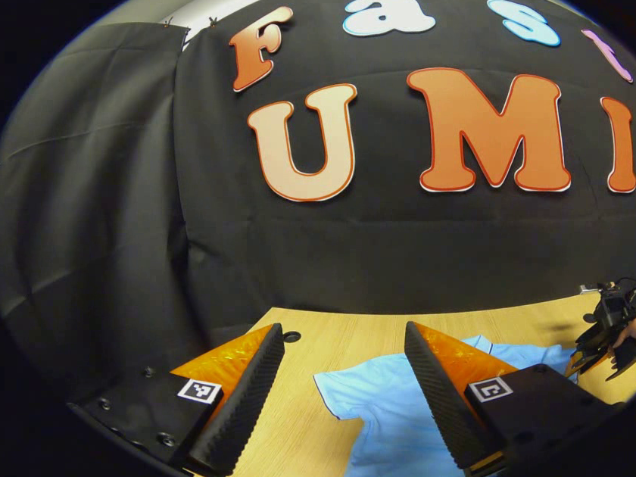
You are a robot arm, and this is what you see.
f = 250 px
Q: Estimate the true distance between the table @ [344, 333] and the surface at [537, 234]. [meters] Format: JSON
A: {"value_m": 0.579}
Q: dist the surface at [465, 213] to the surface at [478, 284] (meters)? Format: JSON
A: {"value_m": 0.230}
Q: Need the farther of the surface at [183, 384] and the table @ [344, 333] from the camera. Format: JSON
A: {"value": "table @ [344, 333]"}
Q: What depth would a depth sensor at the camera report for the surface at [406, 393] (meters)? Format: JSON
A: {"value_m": 0.356}
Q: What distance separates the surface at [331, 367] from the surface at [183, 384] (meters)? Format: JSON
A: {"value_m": 0.500}
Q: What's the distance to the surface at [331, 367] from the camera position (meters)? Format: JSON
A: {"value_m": 0.486}
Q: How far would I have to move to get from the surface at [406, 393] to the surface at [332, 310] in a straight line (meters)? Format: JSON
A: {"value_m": 0.393}
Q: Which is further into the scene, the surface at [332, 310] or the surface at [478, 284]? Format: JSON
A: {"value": "surface at [332, 310]"}
